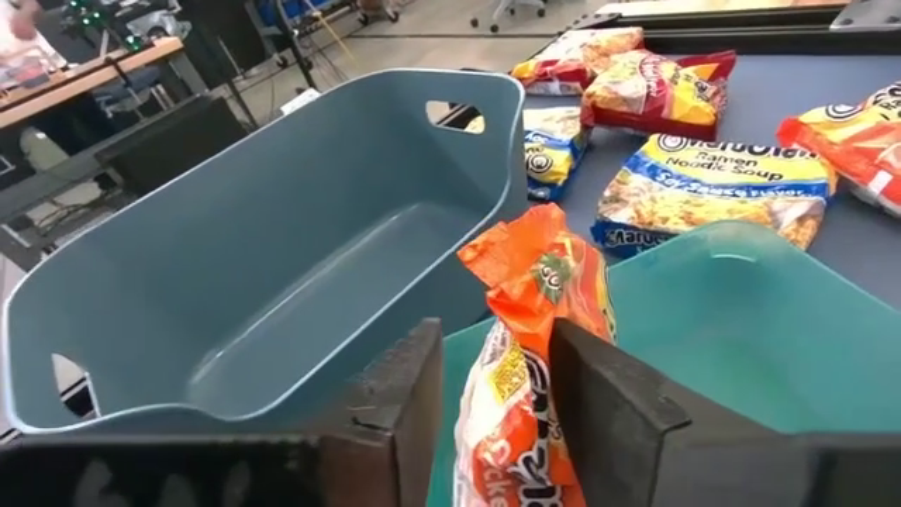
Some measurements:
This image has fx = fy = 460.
Rebuilding this photo as paper cutout layers, should the orange-and-yellow packet @ (539, 268) be placed in front of the yellow-and-blue noodle packet @ (690, 183)?
yes
If x-coordinates increased from the right edge toward the left edge, would the orange-and-yellow packet @ (539, 268) have a lower x-coordinate than the yellow-and-blue noodle packet @ (690, 183)?
no
If this photo were printed on thin paper and viewed from the printed side, on which side would the yellow-and-blue noodle packet @ (690, 183) be: right or left?
right
If depth is the z coordinate along the optical axis, pointing away from the lens, is the depth of the yellow-and-blue noodle packet @ (690, 183) lower than that of the orange-and-yellow packet @ (539, 268)?
no
